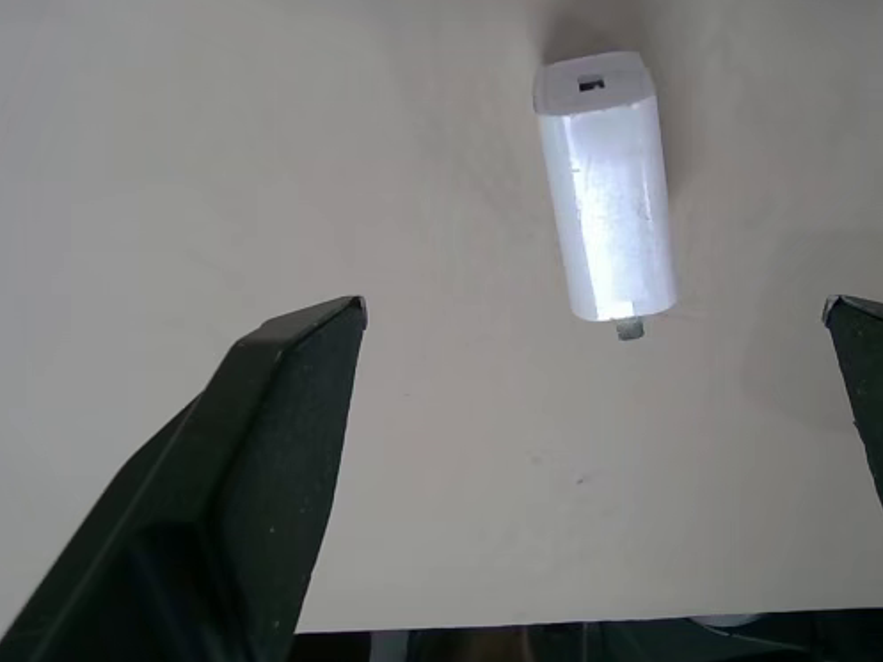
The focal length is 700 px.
Side to side, the width of the white charger located at (608, 210) is about 0.021 metres.
